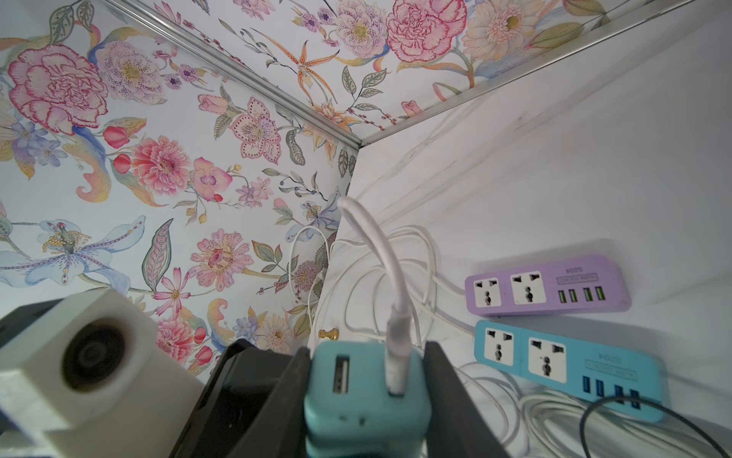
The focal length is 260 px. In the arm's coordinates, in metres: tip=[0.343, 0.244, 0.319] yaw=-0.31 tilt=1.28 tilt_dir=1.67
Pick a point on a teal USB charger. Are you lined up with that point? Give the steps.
Teal USB charger: at (365, 400)
Where the gripper would land, going straight down: (603, 395)
Offset right in the picture ≈ 0.014 m, after correcting for the viewing angle (in raw pixels, the point is left of the landing spot)
Offset up in the picture ≈ -0.010 m
Picture right, in the arm's axes = (cos(yaw), sin(yaw)) = (cos(-0.31), sin(-0.31)) = (0.952, -0.305)
Picture up, in the arm's axes = (-sin(yaw), cos(yaw)) = (0.305, 0.952)
Move = offset right × picture right + offset up × picture up = 0.014 × (0.952, -0.305) + (-0.010) × (0.305, 0.952) = (0.010, -0.014) m
Target = tip + move = (0.343, 0.244) + (0.010, -0.014) = (0.353, 0.230) m
Distance to move = √(0.010² + (-0.014)²) = 0.017 m
Lined up (within 0.02 m)? 0.017 < 0.02, so yes
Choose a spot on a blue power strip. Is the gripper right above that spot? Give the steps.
Blue power strip: at (565, 368)
Where the gripper would land, going straight down: (603, 395)
Offset right in the picture ≈ -0.021 m
Offset up in the picture ≈ 0.022 m
Picture right, in the arm's axes = (cos(yaw), sin(yaw)) = (cos(-0.31), sin(-0.31)) = (0.952, -0.305)
Picture up, in the arm's axes = (-sin(yaw), cos(yaw)) = (0.305, 0.952)
Move = offset right × picture right + offset up × picture up = -0.021 × (0.952, -0.305) + 0.022 × (0.305, 0.952) = (-0.013, 0.027) m
Target = tip + move = (0.343, 0.244) + (-0.013, 0.027) = (0.330, 0.271) m
Distance to move = √((-0.013)² + 0.027²) = 0.030 m
Lined up (within 0.02 m)? 0.030 ≥ 0.02, so no
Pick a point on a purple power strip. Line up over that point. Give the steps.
Purple power strip: at (546, 286)
Where the gripper would land, going straight down: (603, 395)
Offset right in the picture ≈ -0.008 m
Offset up in the picture ≈ 0.096 m
Picture right, in the arm's axes = (cos(yaw), sin(yaw)) = (cos(-0.31), sin(-0.31)) = (0.952, -0.305)
Picture up, in the arm's axes = (-sin(yaw), cos(yaw)) = (0.305, 0.952)
Move = offset right × picture right + offset up × picture up = -0.008 × (0.952, -0.305) + 0.096 × (0.305, 0.952) = (0.022, 0.094) m
Target = tip + move = (0.343, 0.244) + (0.022, 0.094) = (0.365, 0.338) m
Distance to move = √(0.022² + 0.094²) = 0.097 m
Lined up before the move (within 0.02 m)? 0.097 ≥ 0.02, so no
